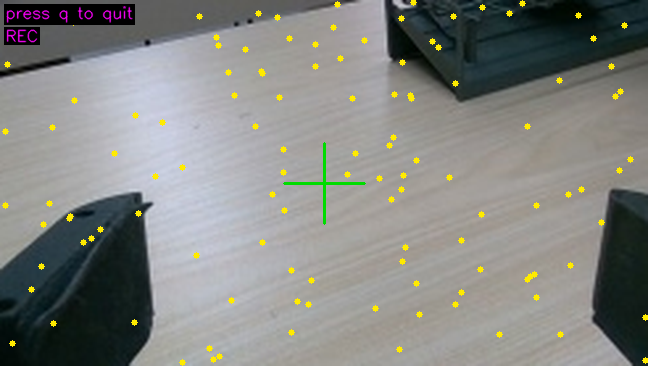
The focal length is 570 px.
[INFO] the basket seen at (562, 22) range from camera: 16.5 inches
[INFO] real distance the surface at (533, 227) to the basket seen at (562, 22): 8.9 inches
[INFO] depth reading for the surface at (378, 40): 19.6 inches
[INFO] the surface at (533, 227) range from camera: 10.2 inches
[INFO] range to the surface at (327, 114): 15.0 inches
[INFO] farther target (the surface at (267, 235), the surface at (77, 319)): the surface at (267, 235)
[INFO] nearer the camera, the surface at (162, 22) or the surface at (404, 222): the surface at (404, 222)
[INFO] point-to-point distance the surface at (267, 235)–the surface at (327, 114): 5.1 inches
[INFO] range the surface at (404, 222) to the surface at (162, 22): 62.0 inches
